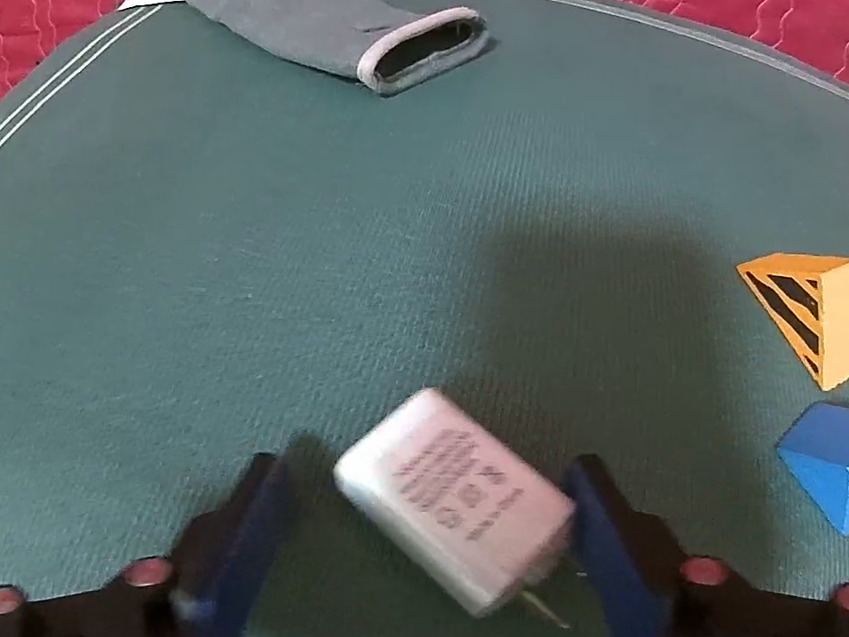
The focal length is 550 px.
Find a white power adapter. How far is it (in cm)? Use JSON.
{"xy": [469, 511], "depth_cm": 10.3}
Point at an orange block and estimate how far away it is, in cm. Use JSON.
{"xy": [814, 302], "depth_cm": 14.8}
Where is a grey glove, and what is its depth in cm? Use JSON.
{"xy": [296, 5], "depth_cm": 25.2}
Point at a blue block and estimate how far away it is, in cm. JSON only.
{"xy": [829, 447], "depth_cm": 12.5}
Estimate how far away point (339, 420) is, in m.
0.136
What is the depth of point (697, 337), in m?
0.161
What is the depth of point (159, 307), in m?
0.152
